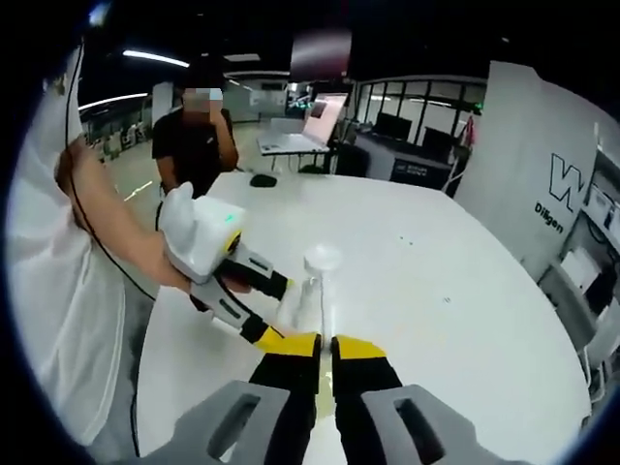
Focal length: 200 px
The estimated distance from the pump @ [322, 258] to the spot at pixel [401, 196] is 828 mm.
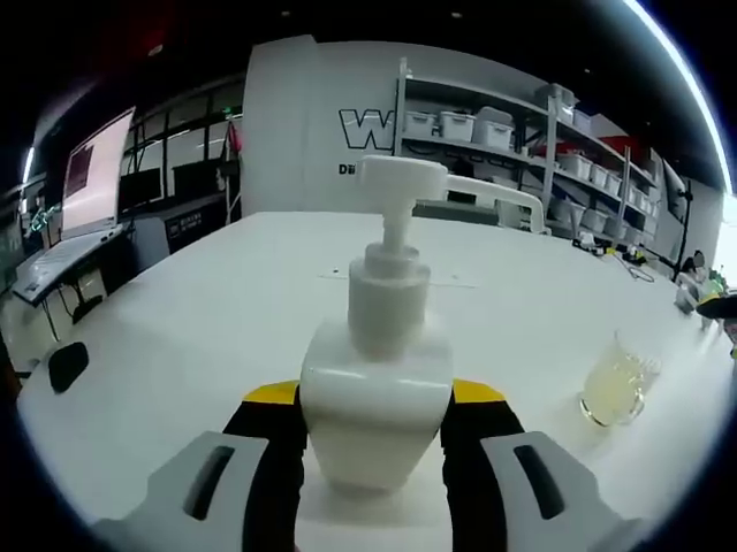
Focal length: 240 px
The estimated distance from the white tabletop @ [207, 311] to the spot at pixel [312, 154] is 2420 mm.
